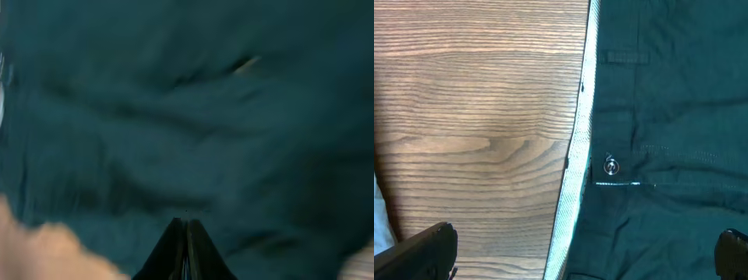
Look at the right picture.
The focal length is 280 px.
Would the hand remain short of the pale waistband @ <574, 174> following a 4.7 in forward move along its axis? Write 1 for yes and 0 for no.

1

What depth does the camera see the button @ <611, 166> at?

About 11.2 in

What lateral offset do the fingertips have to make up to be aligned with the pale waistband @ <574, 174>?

Left by 0.5 in

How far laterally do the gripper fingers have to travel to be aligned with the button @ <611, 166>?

Right by 0.9 in

